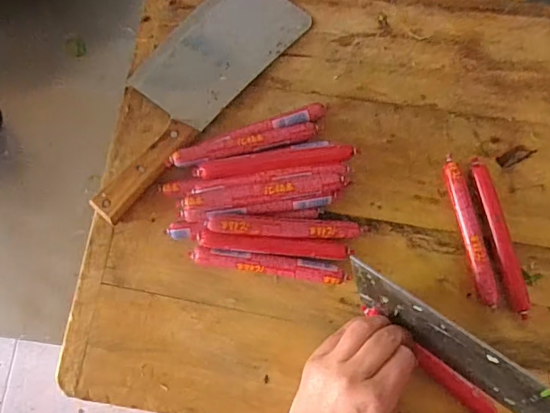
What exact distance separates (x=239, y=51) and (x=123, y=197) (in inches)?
7.14

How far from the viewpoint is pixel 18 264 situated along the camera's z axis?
1.594ft

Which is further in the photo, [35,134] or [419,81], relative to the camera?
[35,134]

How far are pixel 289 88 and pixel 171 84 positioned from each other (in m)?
0.115

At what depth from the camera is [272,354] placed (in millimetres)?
413

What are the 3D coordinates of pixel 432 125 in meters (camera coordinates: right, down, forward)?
(0.152, -0.078, 0.460)

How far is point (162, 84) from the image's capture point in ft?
1.523

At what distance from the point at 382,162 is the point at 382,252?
8.7 centimetres

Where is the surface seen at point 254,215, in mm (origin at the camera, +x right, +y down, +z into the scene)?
(-18, 8, 415)

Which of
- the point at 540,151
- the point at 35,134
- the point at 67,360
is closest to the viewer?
the point at 67,360

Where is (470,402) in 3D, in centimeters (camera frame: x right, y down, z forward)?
(16.1, 16.1, 39.3)

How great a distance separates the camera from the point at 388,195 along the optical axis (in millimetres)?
450

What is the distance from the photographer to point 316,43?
479 millimetres

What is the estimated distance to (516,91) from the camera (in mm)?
469

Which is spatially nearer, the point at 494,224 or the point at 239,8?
the point at 494,224

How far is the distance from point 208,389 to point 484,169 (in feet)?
1.036

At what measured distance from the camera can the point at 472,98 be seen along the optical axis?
468 millimetres

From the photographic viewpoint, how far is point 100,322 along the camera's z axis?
413mm

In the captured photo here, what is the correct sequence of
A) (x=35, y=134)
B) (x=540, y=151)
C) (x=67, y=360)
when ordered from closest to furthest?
(x=67, y=360) → (x=540, y=151) → (x=35, y=134)

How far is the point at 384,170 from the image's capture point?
455mm

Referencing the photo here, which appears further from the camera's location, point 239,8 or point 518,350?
point 239,8

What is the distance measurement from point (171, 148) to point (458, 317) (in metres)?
0.298

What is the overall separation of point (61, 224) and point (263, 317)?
0.798ft
